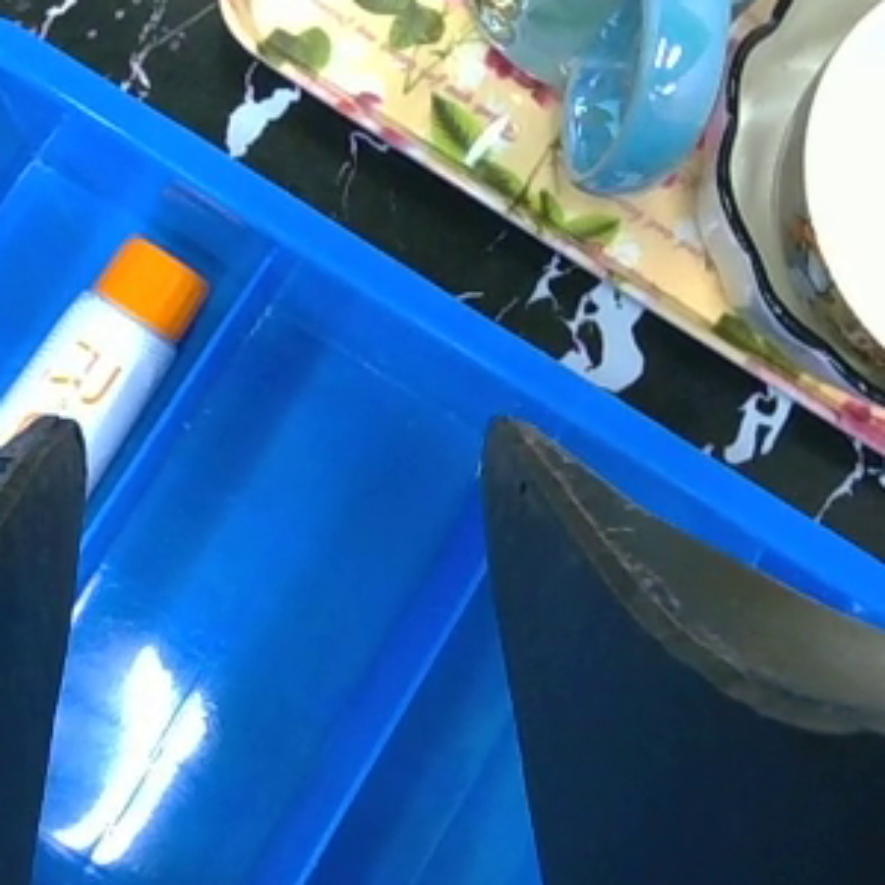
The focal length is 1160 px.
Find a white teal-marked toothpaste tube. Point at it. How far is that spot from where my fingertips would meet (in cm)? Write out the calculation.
Where the fingertips would meet: pixel (287, 455), depth ~ 14.9 cm
White teal-marked toothpaste tube: pixel (107, 349), depth ~ 30.3 cm
Ahead = object depth - fingertip depth = 30.3 - 14.9 = 15.4 cm
Right of the fingertips ~ -4.9 cm
Down from the fingertips ~ -0.8 cm
Total distance = sqrt(ahead**2 + right**2 + down**2) = sqrt(15.4**2 + (-4.9)**2 + (-0.8)**2) = 16.2 cm
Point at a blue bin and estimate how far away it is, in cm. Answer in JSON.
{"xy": [284, 815], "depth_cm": 31.3}
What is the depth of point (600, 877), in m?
0.096
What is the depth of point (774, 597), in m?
0.089
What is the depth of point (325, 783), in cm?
29.3
